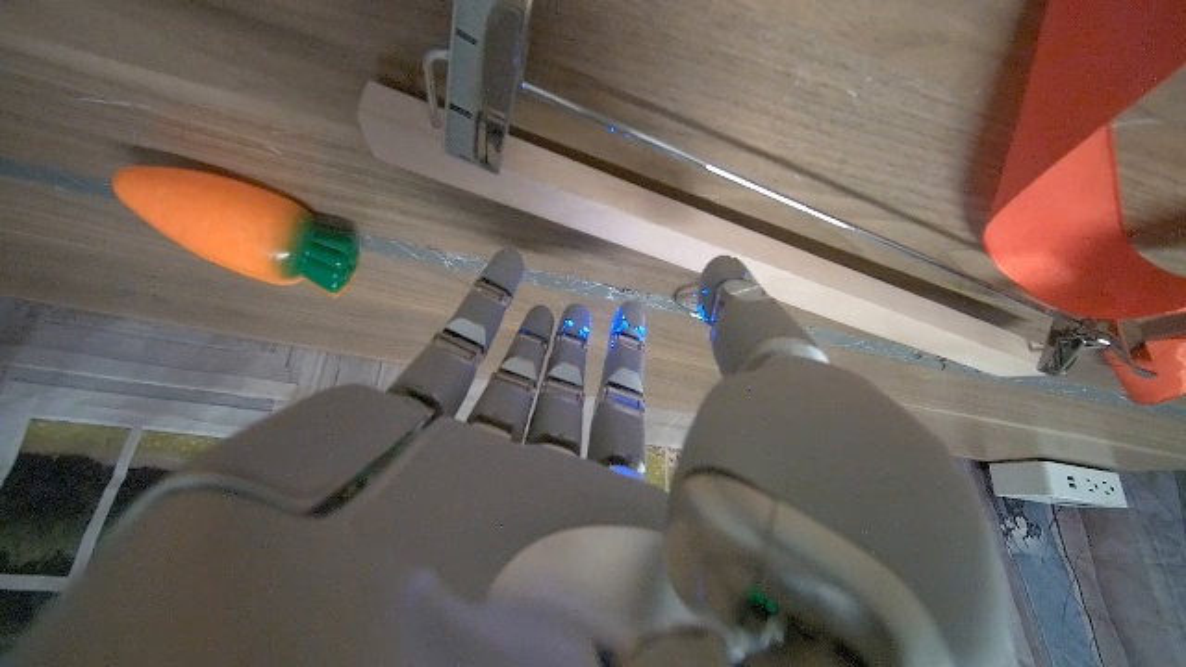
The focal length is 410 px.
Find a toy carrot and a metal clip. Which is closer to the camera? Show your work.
Toy carrot: pixel (232, 226), depth: about 18.4 cm
Metal clip: pixel (479, 82), depth: about 10.6 cm
Comparison: 10.6 < 18.4
Closer to the camera: metal clip
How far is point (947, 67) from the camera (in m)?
0.118
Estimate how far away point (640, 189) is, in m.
0.161
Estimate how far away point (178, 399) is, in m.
0.410
